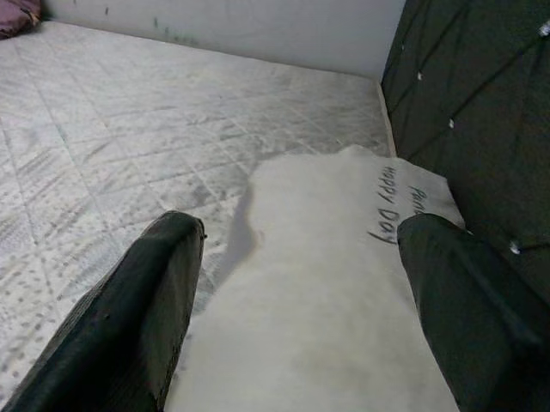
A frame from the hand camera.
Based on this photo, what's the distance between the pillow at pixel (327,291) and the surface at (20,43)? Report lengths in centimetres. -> 131.5 cm
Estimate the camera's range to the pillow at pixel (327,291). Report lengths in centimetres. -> 31.0 cm
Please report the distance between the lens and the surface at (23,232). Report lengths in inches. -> 21.1 in
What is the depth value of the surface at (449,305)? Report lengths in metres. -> 0.078 m
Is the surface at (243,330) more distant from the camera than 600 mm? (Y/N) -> N
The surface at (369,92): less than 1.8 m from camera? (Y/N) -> Y
